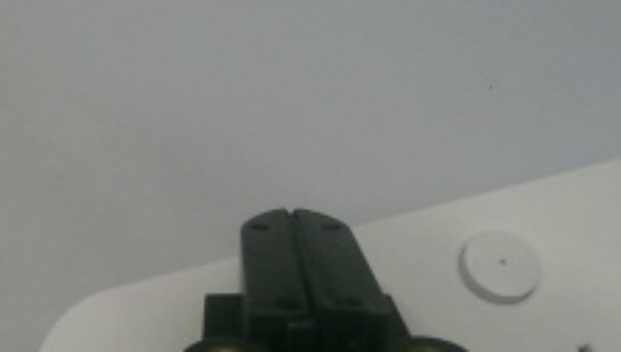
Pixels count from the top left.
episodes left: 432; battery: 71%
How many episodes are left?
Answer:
432 episodes
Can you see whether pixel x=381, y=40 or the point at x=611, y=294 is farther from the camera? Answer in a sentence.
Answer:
The farther one is pixel x=381, y=40.
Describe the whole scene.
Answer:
A black two-fingered gripper reaches up from the bottom edge, over a white surface with a rounded corner. A small white disc with a dark dot in its middle lies to the right. Beyond the white surface is a plain grey area, and the image is slightly blurry.
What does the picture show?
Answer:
A dark gripper with its two fingers together is seen over a pale surface with a small round white disc on it.
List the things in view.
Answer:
black gripper, white disc, white surface, grey background
